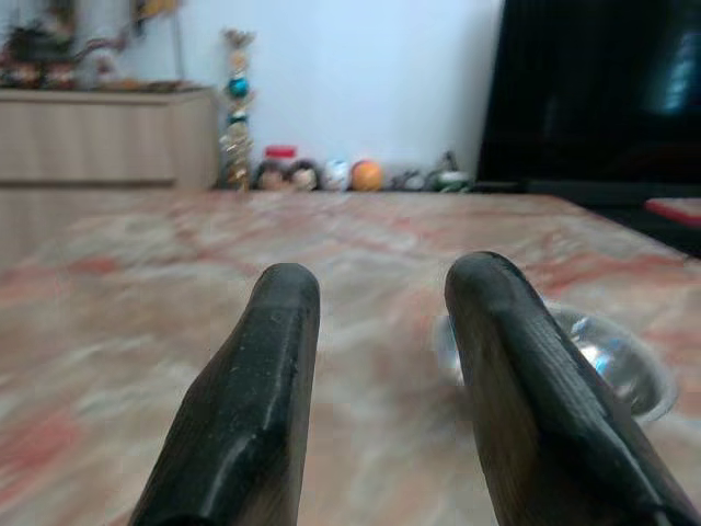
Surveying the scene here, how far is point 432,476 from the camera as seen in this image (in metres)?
0.259

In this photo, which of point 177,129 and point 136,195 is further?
point 177,129

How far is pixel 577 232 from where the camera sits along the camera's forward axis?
2.381ft

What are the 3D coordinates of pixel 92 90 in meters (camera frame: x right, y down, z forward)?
(-0.509, -0.334, 0.853)

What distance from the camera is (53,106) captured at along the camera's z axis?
83.4 centimetres

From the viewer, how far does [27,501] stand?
0.235 metres

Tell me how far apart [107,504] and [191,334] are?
16.7 cm

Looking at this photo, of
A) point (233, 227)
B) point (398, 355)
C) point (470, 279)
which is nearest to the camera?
point (470, 279)

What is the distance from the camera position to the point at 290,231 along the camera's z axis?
0.650 metres

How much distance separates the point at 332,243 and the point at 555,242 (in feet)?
1.106

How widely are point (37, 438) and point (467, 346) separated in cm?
29.8

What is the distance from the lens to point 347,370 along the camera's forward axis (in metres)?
0.348

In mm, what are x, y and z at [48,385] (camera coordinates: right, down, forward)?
(-222, 88, 320)

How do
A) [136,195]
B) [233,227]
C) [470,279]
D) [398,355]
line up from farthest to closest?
[136,195] → [233,227] → [398,355] → [470,279]

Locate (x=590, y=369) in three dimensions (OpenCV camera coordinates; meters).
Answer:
(0.034, 0.016, 0.065)

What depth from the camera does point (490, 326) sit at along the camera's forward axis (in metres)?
0.079

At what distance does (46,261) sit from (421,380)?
0.461 metres

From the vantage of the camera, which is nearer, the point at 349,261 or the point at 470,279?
the point at 470,279

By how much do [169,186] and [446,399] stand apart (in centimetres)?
80.0

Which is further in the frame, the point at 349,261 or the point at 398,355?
the point at 349,261

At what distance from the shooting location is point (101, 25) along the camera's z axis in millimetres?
1064

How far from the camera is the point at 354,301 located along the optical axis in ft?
1.498

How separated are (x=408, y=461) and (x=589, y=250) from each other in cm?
50.3
